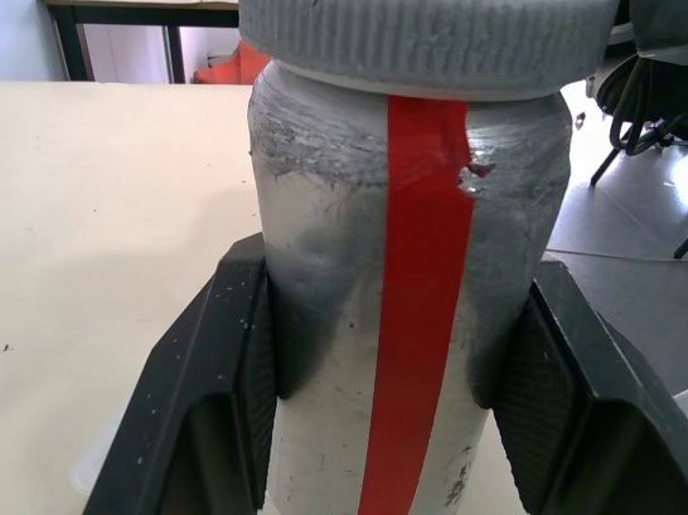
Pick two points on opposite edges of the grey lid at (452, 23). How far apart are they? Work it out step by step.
Physical span ≈ 4.5 cm
Edge pixels: (240, 6), (608, 37)
Span in the image = √((608 − 240)² + (37 − 6)²) = 369 px
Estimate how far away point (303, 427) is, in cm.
8.2
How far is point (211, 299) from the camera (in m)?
0.070
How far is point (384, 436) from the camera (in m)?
0.076
